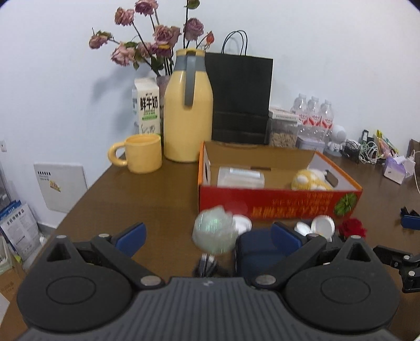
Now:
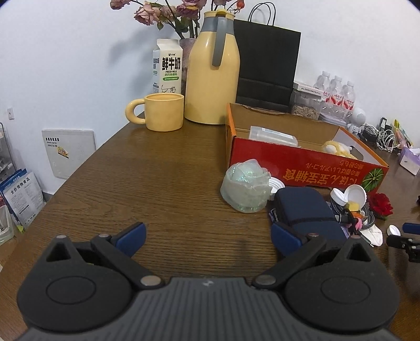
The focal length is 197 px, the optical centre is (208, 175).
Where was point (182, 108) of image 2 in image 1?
[160, 149]
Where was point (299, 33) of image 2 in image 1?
[271, 60]
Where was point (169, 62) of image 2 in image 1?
[147, 101]
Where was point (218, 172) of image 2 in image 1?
[191, 214]
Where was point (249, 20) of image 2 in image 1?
[223, 50]
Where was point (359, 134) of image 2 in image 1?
[340, 150]
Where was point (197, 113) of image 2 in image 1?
[175, 151]
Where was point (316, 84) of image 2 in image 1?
[293, 107]
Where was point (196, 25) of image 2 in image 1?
[170, 62]
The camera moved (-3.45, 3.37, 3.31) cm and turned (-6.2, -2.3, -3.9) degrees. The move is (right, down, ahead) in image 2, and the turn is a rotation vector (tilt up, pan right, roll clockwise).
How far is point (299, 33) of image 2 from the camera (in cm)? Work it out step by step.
In image 1: (271, 60)
Lens distortion: too large to triangulate
Depth by eye ~ 44.4 cm
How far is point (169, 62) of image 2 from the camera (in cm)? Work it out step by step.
In image 1: (147, 101)
Lens distortion: too large to triangulate
Depth by eye ~ 49.5 cm
